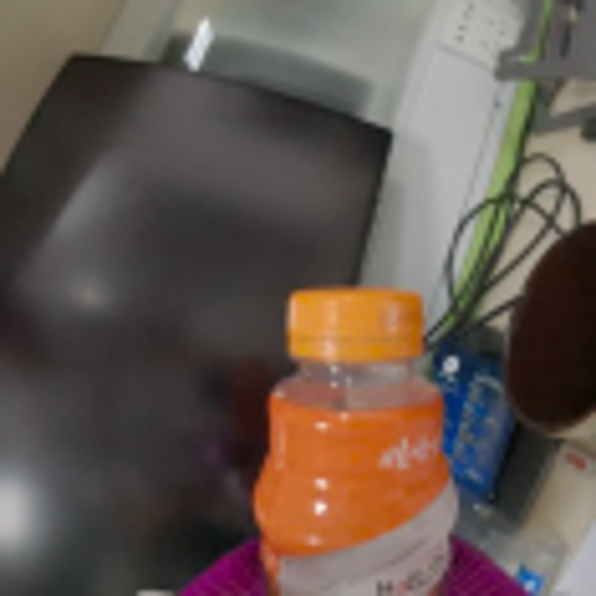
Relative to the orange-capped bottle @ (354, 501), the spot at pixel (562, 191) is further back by 237 mm.
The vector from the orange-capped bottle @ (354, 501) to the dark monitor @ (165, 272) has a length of 258 mm.
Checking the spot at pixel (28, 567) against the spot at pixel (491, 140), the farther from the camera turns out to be the spot at pixel (491, 140).
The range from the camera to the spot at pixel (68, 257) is 305 mm.
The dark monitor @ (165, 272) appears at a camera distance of 317 mm.
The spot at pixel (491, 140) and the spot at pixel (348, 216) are 208 mm apart.
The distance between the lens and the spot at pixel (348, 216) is 350 mm.
